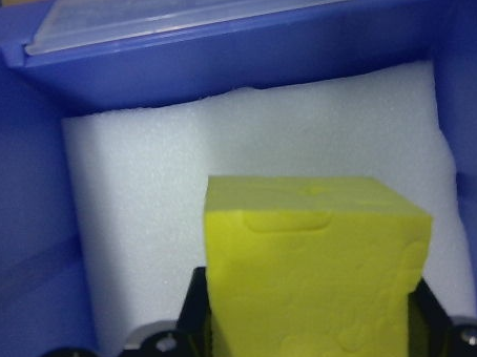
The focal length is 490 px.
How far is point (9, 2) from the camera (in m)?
0.254
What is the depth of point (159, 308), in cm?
22.3
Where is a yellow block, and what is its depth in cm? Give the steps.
Location: (315, 274)
Edges: (206, 272), (421, 272)
Size in pixels = 421 - 206 = 215 px
True size: about 5.8 cm
Depth = focal length * true size / size in pixels = 490 * 5.8 / 215 = 13.2 cm
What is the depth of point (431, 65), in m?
0.224
